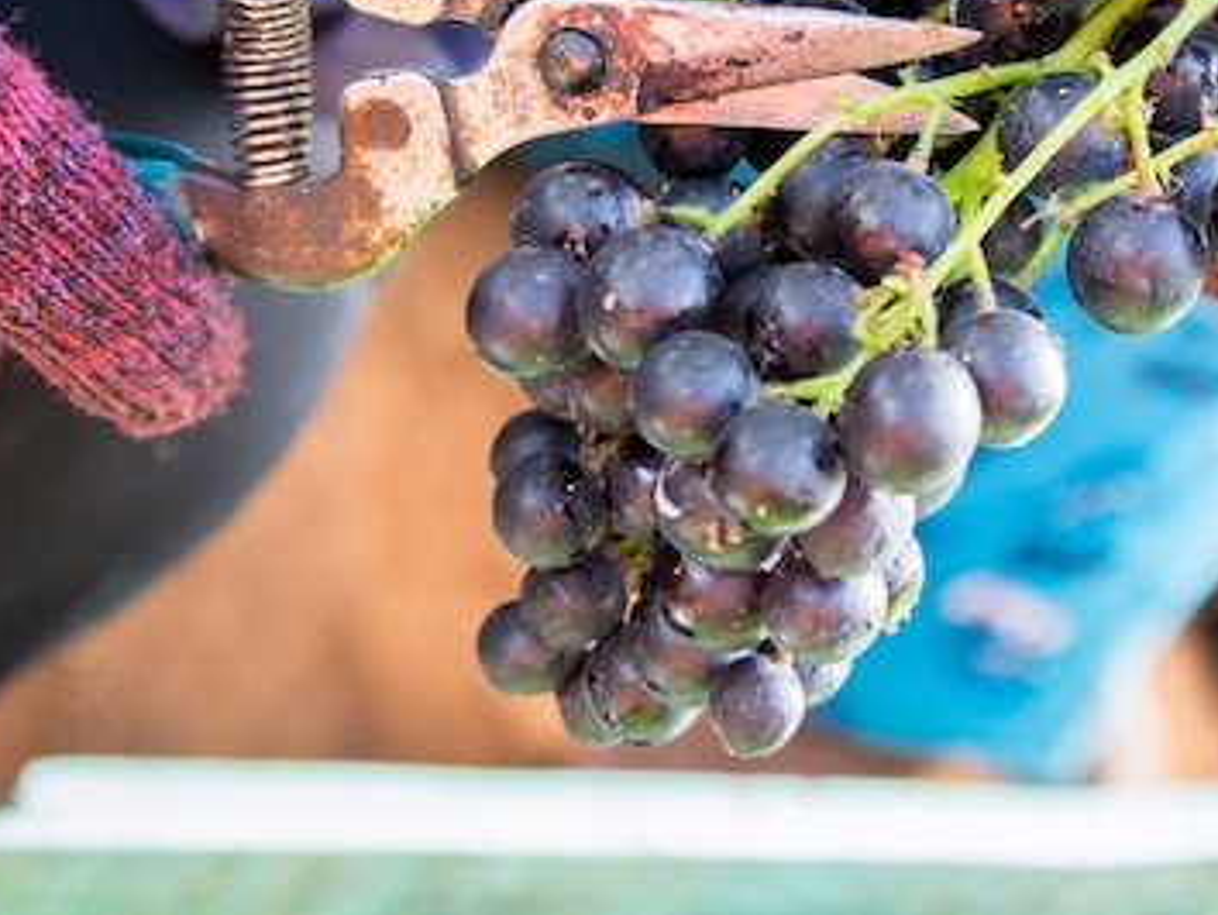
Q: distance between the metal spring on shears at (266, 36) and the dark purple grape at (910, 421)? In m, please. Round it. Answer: 0.10 m
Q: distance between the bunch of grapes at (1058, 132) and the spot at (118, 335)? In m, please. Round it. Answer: 0.13 m
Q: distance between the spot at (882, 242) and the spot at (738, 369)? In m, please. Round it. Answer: 0.02 m
